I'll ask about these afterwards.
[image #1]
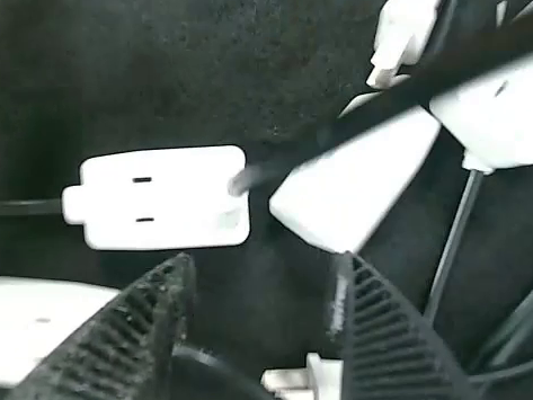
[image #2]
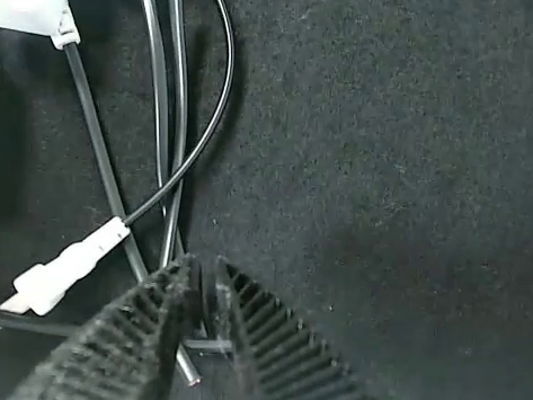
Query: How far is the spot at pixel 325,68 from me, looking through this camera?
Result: Estimated at 187 millimeters.
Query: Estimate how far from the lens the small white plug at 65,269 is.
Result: Close to 164 millimeters.
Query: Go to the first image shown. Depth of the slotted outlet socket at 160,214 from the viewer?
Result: About 153 millimeters.
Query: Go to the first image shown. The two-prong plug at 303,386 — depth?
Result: Somewhere near 164 millimeters.
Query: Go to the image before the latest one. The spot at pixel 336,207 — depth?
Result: The spot at pixel 336,207 sits about 146 millimeters away.
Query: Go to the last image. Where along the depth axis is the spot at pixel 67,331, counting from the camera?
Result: Close to 172 millimeters.
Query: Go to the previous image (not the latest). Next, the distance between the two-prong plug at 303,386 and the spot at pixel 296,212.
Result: Looks like 59 millimeters.
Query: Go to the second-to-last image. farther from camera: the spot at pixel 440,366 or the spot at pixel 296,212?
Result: Probably the spot at pixel 296,212.
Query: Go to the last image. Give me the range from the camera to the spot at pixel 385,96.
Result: Around 186 millimeters.
